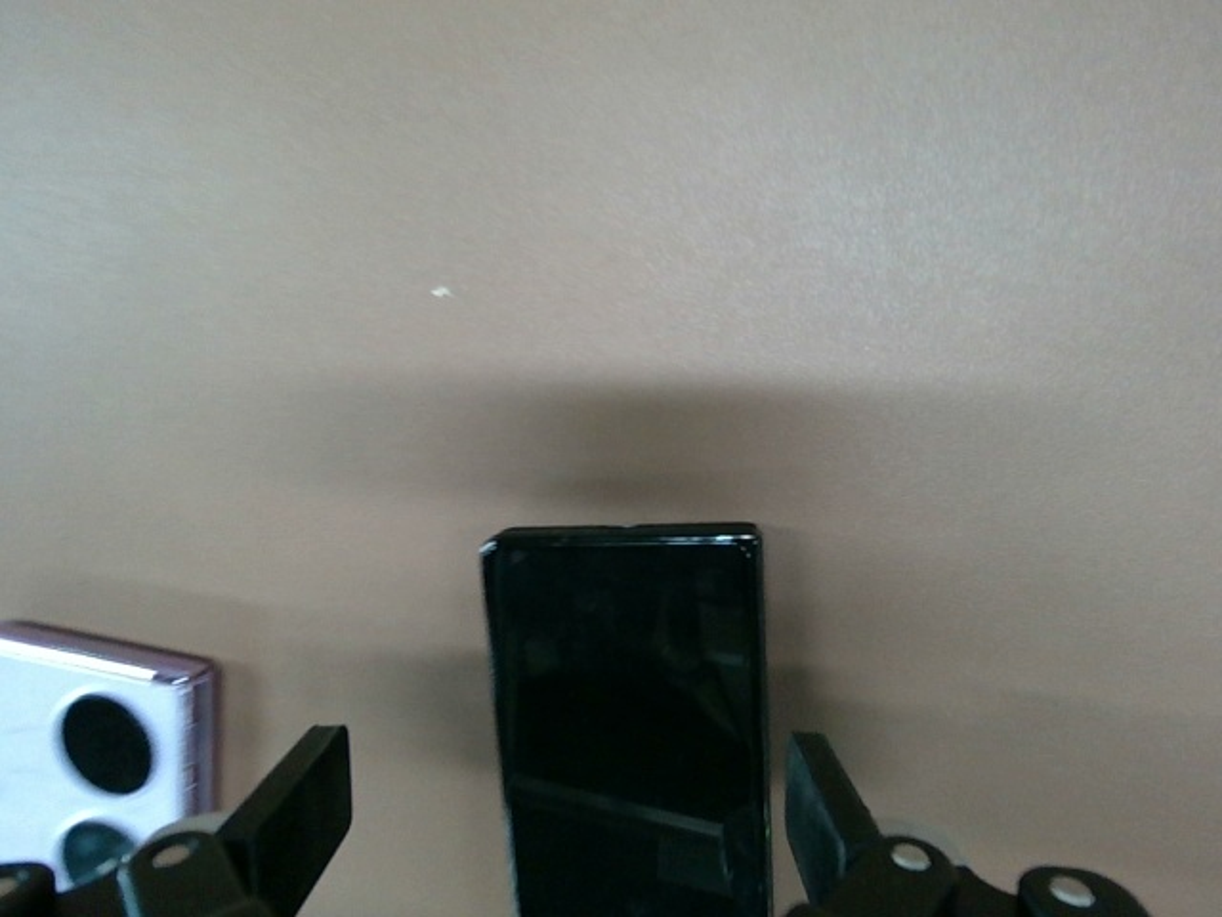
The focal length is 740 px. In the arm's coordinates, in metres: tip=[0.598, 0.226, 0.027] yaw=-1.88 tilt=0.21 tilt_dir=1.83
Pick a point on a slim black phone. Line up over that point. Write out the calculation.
Slim black phone: at (625, 631)
Where the gripper would land: (577, 729)
Error right in the picture ~ 0.012 m
Error up in the picture ~ 0.025 m
Picture right, in the arm's axes = (cos(yaw), sin(yaw)) = (cos(-1.88), sin(-1.88)) = (-0.304, -0.953)
Picture up, in the arm's axes = (-sin(yaw), cos(yaw)) = (0.953, -0.304)
Move = error right * picture right + error up * picture up = 0.012 * (-0.304, -0.953) + 0.025 * (0.953, -0.304) = (0.020, -0.019) m
Target = tip + move = (0.598, 0.226) + (0.020, -0.019) = (0.618, 0.207) m
Distance to move = sqrt(0.020**2 + (-0.019)**2) = 0.028 m
Lined up already (within 0.02 m)? 0.028 >= 0.02, so no
